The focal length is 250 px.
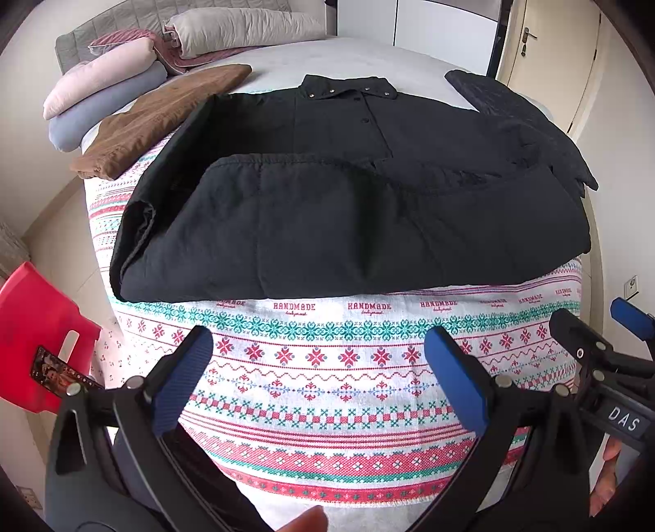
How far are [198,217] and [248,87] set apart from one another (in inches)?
23.55

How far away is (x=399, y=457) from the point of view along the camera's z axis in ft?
0.45

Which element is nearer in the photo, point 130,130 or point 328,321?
point 328,321

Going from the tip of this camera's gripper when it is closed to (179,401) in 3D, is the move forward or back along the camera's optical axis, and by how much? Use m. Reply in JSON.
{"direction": "back", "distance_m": 0.061}

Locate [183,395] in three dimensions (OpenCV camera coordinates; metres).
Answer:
(-0.050, 0.050, 0.073)

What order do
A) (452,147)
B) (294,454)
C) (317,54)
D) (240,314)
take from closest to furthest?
(294,454), (240,314), (452,147), (317,54)

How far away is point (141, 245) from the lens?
0.594 ft

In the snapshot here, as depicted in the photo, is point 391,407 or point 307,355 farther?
point 307,355

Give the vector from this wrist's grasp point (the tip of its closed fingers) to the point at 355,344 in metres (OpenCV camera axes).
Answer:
(0.029, 0.032, 0.062)

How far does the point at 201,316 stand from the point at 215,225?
0.10 m

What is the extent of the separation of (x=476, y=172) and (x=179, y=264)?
38.5 centimetres

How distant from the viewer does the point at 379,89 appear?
0.45m

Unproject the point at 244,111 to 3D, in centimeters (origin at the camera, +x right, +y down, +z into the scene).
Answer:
(-13.9, -27.5, 38.8)

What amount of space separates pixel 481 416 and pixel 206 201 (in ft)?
0.64

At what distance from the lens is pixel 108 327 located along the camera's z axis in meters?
0.21

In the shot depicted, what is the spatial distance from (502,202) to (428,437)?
280 mm

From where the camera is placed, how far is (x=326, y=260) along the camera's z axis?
175 millimetres

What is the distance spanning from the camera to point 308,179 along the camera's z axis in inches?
6.52

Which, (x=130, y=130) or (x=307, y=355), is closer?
(x=307, y=355)

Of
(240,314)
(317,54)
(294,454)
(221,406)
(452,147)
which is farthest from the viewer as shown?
(317,54)

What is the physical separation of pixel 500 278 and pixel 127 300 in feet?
1.26

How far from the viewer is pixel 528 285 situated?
0.700ft

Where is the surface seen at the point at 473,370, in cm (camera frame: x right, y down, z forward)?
(5.4, 3.8, 7.0)

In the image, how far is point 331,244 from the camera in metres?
0.17

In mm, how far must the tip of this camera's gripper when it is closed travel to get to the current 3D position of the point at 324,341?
72

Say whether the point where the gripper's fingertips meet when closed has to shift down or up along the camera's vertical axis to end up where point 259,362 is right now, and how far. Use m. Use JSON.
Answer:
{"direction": "down", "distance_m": 0.050}

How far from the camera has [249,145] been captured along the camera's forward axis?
1.090 ft
